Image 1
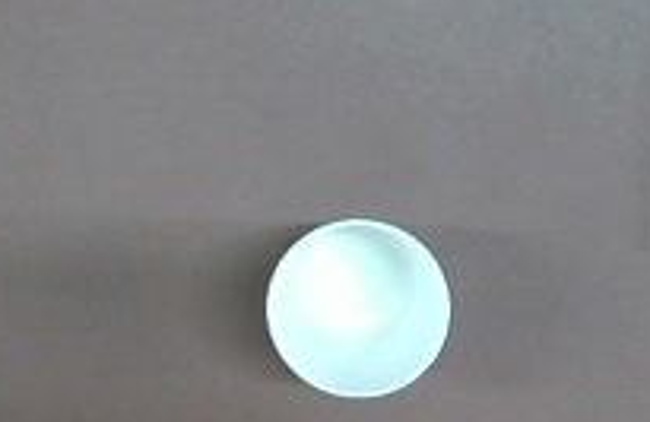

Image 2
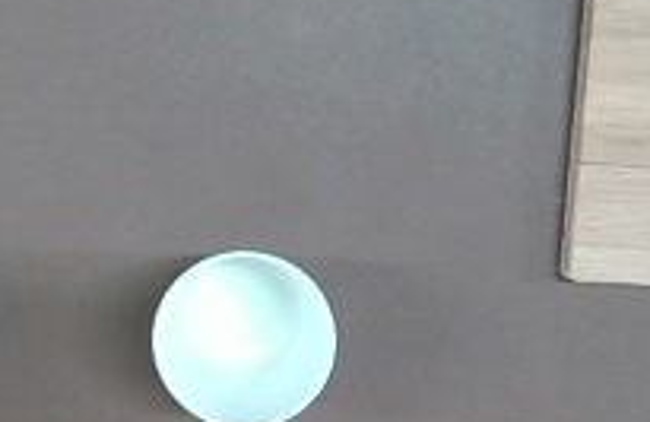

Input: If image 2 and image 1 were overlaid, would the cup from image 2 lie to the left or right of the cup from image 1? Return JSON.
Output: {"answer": "left"}
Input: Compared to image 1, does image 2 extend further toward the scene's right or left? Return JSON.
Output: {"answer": "right"}
